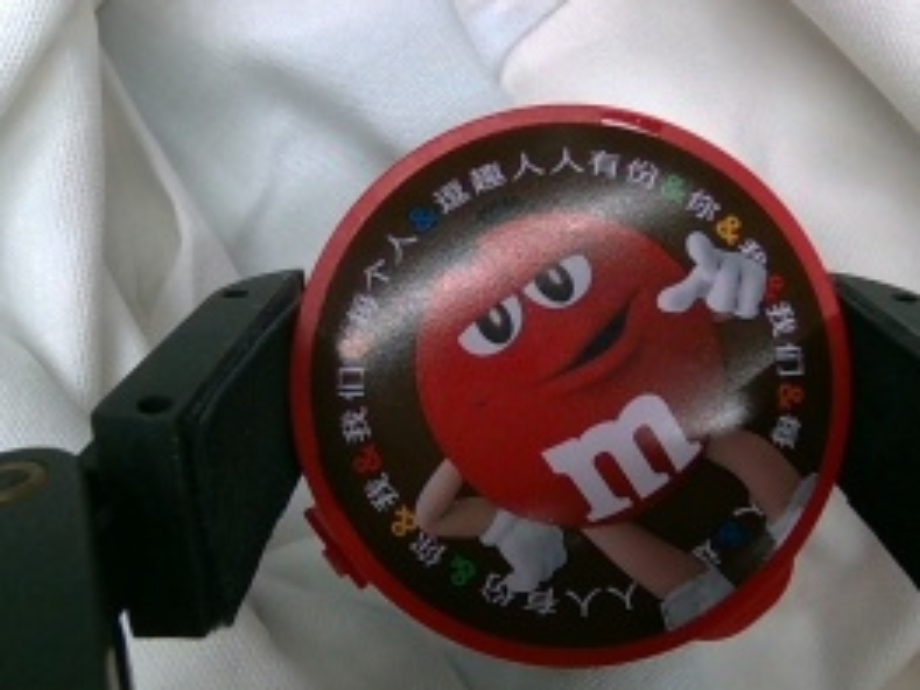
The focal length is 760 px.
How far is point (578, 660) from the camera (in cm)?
7.3
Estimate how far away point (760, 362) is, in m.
0.07
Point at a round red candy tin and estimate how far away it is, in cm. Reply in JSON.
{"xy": [568, 383], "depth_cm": 7.3}
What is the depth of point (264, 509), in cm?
8.0
